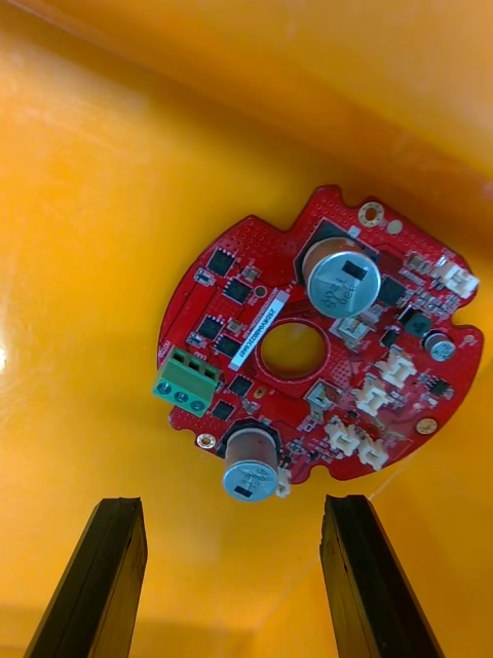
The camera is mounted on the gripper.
1. Estimate how far from the lens the surface at [310, 619] is. Tell me briefly.
17.9 cm, roughly.
2. How far away does the round red circuit board at [319, 355] sit from the point where this was shot? Answer in a sentence.
It's roughly 11.9 cm from the lens.
3. I'd like the distance from the camera to the surface at [296, 654]. Tell me briefly.
18.1 cm, roughly.
4. Along the viewing direction, how far away is the surface at [234, 286]? Tell me briefly.
Around 10.8 cm.
5. What distance is the surface at [446, 74] from the camera at? Answer in a sentence.
The depth is 9.0 cm.
6. Find the distance between the surface at [455, 356] and the camera. Tell me briefly.
11.3 cm from the camera.
7. How far are the surface at [296, 654] and the round red circuit board at [319, 355] from each other? Tell me briefly.
Estimated: 15.4 cm.
8. So how far is the surface at [382, 221] from the surface at [455, 356]? Tell me briefly.
Just about 4.5 cm.
